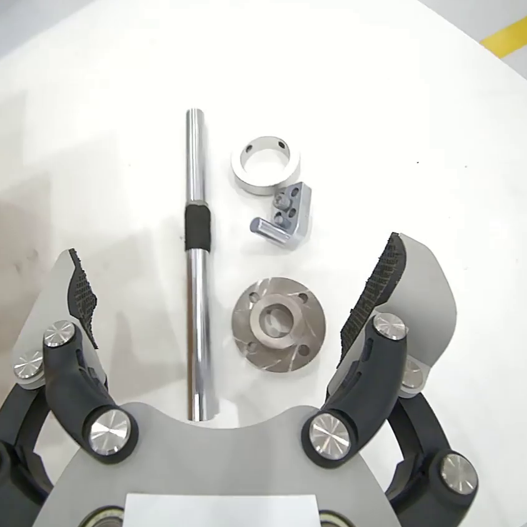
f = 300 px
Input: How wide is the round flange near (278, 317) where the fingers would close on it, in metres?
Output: Around 0.056 m across.
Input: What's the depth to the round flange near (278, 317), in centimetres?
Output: About 17.6 cm from the camera.
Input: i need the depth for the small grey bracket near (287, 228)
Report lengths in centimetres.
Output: Estimated at 19.2 cm.
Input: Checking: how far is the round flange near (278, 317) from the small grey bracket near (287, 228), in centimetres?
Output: Best guess: 5.6 cm.
